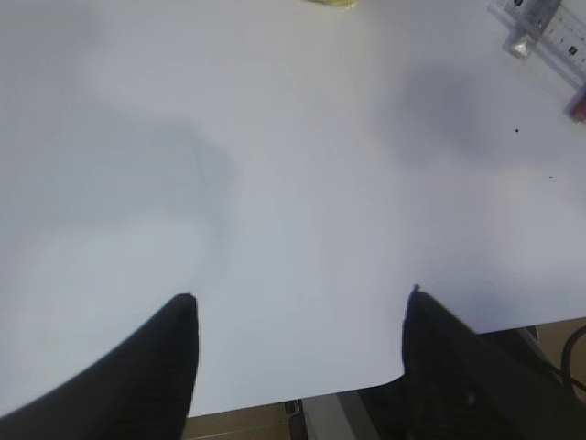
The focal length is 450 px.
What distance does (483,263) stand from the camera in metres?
0.324

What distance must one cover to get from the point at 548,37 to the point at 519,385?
0.319 meters

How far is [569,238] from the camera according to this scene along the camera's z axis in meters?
0.328

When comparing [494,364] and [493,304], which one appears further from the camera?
[493,304]

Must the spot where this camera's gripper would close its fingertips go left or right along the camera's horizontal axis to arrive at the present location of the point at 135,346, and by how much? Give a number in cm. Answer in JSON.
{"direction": "left", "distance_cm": 3.3}

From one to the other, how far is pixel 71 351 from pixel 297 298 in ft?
0.509

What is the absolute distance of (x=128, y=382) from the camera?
0.077 meters

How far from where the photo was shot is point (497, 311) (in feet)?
1.069

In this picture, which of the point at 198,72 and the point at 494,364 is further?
the point at 198,72

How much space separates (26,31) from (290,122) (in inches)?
7.18

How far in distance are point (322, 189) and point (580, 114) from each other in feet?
0.615

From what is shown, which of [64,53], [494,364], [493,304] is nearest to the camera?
[494,364]

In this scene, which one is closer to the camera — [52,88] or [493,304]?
[52,88]

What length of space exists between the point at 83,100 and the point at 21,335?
6.37 inches

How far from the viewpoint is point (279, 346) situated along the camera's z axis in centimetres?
31.6

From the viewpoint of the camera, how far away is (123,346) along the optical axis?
9.0 centimetres

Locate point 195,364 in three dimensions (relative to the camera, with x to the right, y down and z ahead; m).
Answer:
(-0.025, 0.041, 0.116)

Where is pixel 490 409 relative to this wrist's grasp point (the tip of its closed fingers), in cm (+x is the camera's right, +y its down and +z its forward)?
(2.9, 0.1, -4.8)

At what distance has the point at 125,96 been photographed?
0.302 metres

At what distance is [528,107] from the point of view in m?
0.322

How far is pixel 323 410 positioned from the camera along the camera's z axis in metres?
0.764

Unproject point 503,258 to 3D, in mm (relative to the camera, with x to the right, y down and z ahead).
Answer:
(150, 38, 325)

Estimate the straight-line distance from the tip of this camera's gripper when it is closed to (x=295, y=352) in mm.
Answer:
209

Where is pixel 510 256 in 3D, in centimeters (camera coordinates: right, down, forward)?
(15.6, 3.6, 32.5)

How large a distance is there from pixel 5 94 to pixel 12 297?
5.25 inches

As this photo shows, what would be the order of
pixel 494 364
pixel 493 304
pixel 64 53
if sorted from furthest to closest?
pixel 493 304, pixel 64 53, pixel 494 364

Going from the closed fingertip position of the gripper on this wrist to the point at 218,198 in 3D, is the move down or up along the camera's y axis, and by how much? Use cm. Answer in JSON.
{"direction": "up", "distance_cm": 3.6}
